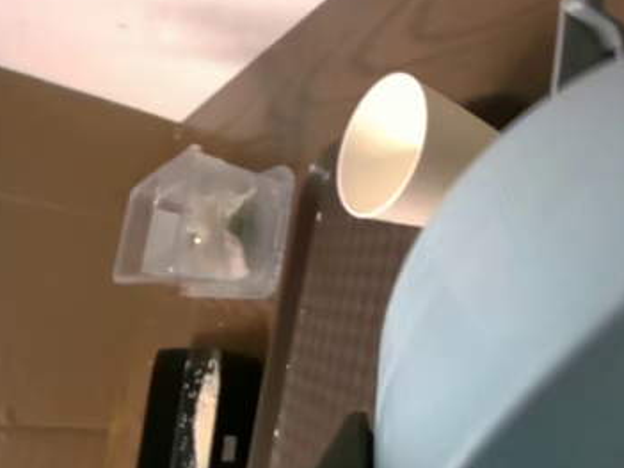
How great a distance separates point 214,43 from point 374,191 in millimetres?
581

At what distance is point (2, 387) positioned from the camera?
1.042 meters

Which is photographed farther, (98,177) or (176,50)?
(98,177)

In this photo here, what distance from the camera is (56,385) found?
3.528 ft

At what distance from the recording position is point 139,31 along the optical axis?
32.65 inches

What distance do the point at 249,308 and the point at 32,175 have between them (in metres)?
0.632

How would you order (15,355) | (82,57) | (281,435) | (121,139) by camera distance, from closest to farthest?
(281,435) → (82,57) → (15,355) → (121,139)

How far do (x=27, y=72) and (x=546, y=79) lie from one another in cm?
99.8

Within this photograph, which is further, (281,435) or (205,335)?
(205,335)

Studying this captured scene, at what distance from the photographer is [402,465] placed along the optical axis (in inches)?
2.68

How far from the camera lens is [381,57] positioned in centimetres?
49.8

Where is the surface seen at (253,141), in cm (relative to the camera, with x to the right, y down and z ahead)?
(-7.2, -11.8, 75.7)

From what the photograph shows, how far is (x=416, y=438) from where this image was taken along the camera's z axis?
2.73 inches

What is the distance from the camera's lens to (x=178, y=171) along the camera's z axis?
647mm

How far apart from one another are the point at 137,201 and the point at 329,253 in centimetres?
42.5

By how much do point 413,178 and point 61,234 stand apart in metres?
0.965

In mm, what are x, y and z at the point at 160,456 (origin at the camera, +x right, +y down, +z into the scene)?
(-191, 287, 761)

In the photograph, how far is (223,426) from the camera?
21.51 inches

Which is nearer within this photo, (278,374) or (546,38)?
(546,38)

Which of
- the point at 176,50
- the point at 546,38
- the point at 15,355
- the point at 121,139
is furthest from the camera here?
the point at 121,139

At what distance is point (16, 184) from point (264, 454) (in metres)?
0.774

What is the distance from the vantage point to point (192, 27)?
78.3 cm

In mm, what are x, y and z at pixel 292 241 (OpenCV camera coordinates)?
(-16, 7, 545)
